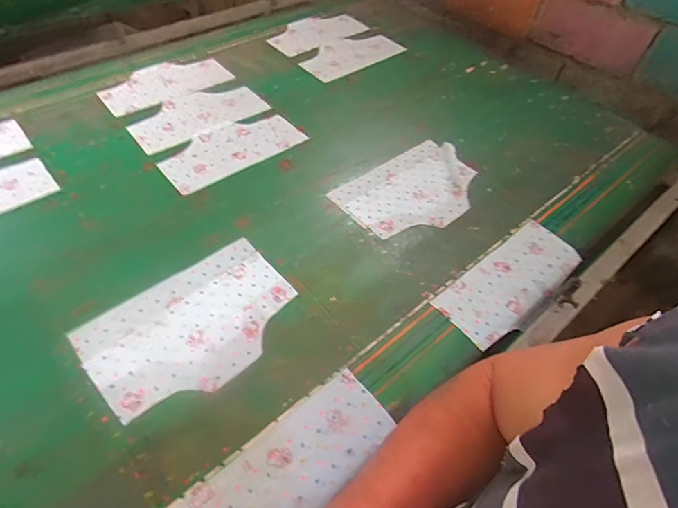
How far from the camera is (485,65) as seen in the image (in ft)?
4.400

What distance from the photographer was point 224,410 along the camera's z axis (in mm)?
626

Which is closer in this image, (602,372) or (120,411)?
(602,372)

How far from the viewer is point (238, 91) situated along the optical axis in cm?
115.8

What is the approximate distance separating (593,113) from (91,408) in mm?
1325

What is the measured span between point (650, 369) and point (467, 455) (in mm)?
199

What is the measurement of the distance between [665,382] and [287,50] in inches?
52.36

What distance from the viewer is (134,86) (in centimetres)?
113.9

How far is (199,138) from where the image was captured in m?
1.014

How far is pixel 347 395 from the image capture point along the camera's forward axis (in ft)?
2.142

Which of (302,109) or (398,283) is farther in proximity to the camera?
(302,109)

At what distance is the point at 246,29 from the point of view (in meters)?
1.524

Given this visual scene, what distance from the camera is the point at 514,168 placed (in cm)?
104.9

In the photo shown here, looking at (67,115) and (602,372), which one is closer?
(602,372)

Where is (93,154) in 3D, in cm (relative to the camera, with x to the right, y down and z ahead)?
(-54.4, -22.1, 95.9)

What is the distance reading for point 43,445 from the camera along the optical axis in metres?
0.578

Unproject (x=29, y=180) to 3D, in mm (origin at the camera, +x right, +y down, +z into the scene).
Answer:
(-642, -153, 895)

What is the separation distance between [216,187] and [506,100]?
0.881 m

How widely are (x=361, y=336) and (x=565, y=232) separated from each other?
1.947ft

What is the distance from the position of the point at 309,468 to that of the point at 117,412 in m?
0.282

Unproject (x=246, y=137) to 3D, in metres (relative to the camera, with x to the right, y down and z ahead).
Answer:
(-0.220, -0.277, 1.027)

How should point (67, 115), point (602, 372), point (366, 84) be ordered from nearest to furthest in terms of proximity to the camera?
point (602, 372) < point (67, 115) < point (366, 84)

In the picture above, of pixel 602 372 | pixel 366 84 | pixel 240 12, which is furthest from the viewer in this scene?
pixel 240 12
